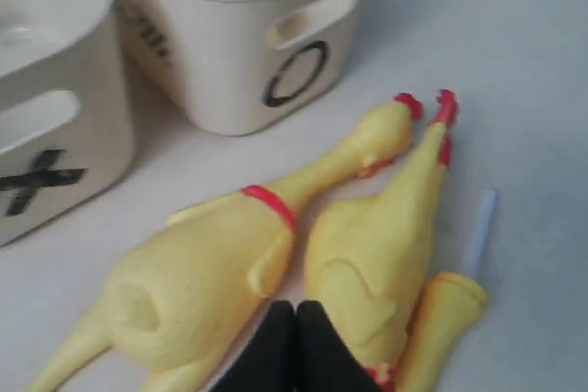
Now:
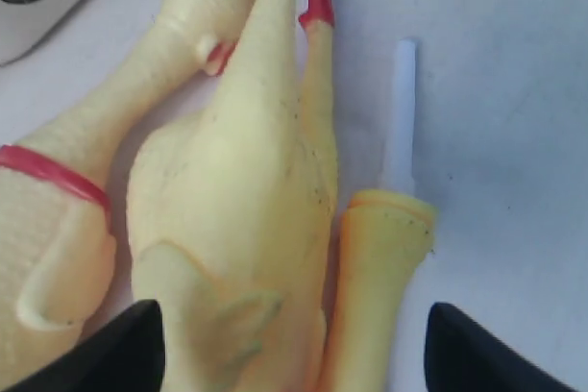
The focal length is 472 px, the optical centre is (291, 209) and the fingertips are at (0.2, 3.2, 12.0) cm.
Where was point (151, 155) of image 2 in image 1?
[338, 213]
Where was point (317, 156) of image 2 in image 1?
[424, 241]
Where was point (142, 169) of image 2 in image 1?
[331, 219]
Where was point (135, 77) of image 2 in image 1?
[331, 167]
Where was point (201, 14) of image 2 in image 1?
[374, 143]
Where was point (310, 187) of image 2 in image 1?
[420, 257]
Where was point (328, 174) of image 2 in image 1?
[426, 254]
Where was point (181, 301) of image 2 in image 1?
[349, 293]
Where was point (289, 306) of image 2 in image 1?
[398, 318]
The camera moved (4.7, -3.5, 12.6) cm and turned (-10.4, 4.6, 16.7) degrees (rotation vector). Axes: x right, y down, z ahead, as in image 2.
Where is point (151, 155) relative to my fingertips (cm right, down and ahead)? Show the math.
In image 1: (338, 213)
Lens distortion: small
Corrected for the turn = (338, 213) rotated by (10.4, -4.6, -16.7) degrees = (287, 119)
Parallax in x = 287 - 151 = 136 px
Pixels from centre = 287 - 291 = -4 px
Depth = (focal length · move right - pixels from centre · move ahead) / parallax = (472 · 4.7 - (-4) · 12.6) / 136 = (2218.4 - (-50.4)) / 136 = 2268.8 / 136 = 16.7 cm
Right of the camera = (x - centre x) · depth / focal length = (151 - 291) · 16.7 / 472 = -5.0 cm
Down from the camera = (y - centre y) · depth / focal length = (155 - 209) · 16.7 / 472 = -1.9 cm
From the fingertips = (right, down, depth) - fingertips = (-5.0, -1.9, 16.7) - (0.2, 3.2, 12.0) = (-5.2, -5.1, 4.7) cm
Between the fingers? no
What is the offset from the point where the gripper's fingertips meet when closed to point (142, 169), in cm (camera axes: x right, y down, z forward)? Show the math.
In image 1: (331, 219)
Lens distortion: small
Corrected for the turn = (331, 219) rotated by (10.4, -4.6, -16.7) degrees = (282, 127)
Parallax in x = 282 - 142 = 140 px
Pixels from centre = 282 - 291 = -9 px
Depth = (focal length · move right - pixels from centre · move ahead) / parallax = (472 · 4.7 - (-9) · 12.6) / 140 = (2218.4 - (-113.4)) / 140 = 2331.8 / 140 = 16.7 cm
Right of the camera = (x - centre x) · depth / focal length = (142 - 291) · 16.7 / 472 = -5.3 cm
Down from the camera = (y - centre y) · depth / focal length = (169 - 209) · 16.7 / 472 = -1.4 cm
From the fingertips = (right, down, depth) - fingertips = (-5.3, -1.4, 16.7) - (0.2, 3.2, 12.0) = (-5.5, -4.6, 4.7) cm
Between the fingers? no
